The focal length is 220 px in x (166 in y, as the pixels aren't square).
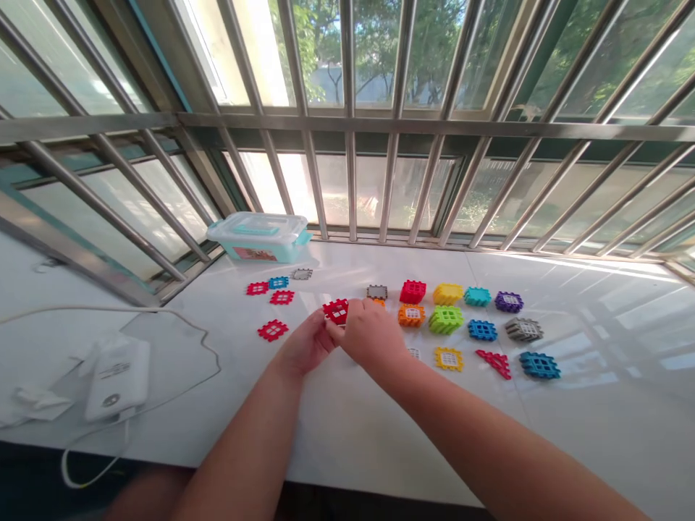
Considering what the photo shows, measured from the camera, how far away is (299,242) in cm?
66.2

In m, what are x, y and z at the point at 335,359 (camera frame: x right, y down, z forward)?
(-0.021, 0.245, 0.417)

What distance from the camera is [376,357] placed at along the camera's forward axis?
0.29 meters

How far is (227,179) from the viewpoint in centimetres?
73.3

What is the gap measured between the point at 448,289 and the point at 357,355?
1.012 ft

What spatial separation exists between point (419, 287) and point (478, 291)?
0.504 feet

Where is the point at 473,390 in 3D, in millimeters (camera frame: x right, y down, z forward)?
(223, 303, 370)

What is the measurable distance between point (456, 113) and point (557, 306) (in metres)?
1.12

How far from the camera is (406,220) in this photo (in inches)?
146.27

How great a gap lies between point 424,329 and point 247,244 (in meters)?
0.54

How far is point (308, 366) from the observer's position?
39.7 centimetres

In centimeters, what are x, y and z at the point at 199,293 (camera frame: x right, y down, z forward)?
(-39.5, 11.7, 64.1)

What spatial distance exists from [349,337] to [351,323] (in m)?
0.03

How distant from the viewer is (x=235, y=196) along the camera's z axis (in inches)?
31.02

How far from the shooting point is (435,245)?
28.72 inches

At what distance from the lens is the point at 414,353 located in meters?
0.43

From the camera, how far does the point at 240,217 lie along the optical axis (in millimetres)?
720
